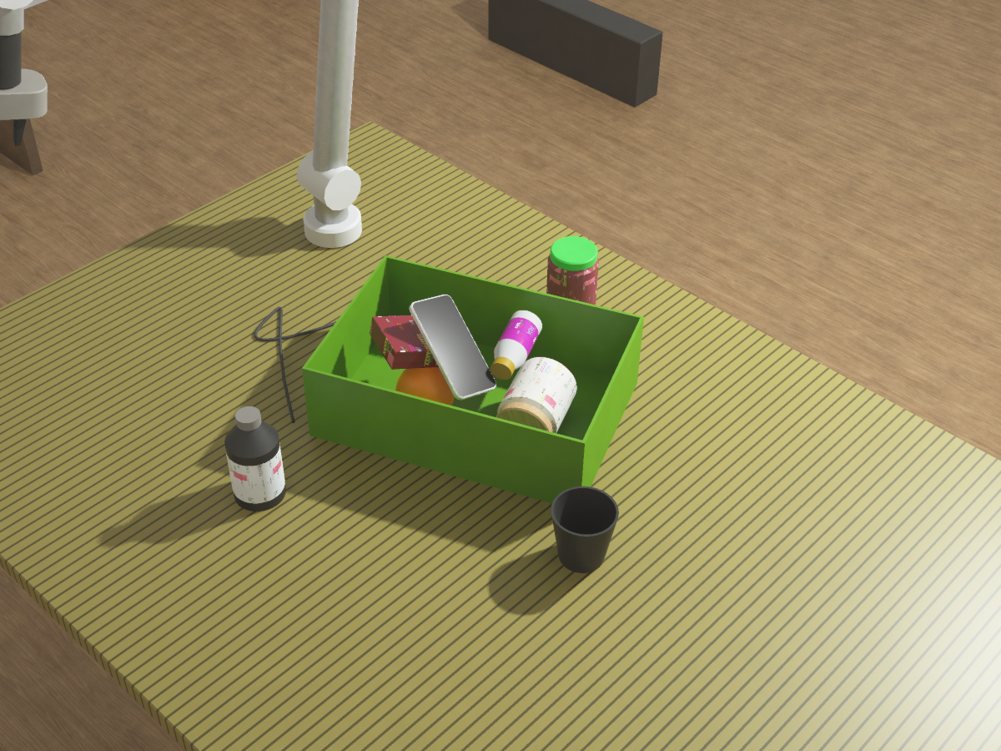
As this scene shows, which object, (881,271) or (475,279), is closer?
(475,279)

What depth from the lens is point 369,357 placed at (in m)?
1.91

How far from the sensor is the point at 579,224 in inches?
144.88

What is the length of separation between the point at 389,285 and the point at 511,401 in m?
0.30

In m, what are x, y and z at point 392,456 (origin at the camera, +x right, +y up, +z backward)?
(-0.142, -0.107, -1.765)

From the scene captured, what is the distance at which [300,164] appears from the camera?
2071mm

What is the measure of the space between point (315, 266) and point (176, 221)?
10.38 inches

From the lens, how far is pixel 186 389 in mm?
1864

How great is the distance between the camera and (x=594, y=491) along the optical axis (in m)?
1.62

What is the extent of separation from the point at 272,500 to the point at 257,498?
2.1 cm

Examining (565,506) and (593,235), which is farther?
(593,235)

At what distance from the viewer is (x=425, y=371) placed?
177.3 centimetres

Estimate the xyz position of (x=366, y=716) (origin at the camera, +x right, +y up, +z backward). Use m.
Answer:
(-0.147, -0.373, -1.470)

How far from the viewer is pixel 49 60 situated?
170.62 inches

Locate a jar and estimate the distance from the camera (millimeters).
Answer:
[539, 395], 1738 millimeters

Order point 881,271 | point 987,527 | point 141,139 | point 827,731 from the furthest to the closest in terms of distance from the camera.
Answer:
point 141,139 > point 881,271 > point 987,527 > point 827,731

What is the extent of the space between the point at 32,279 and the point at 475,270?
1825mm

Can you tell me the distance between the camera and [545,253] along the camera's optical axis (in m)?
2.11
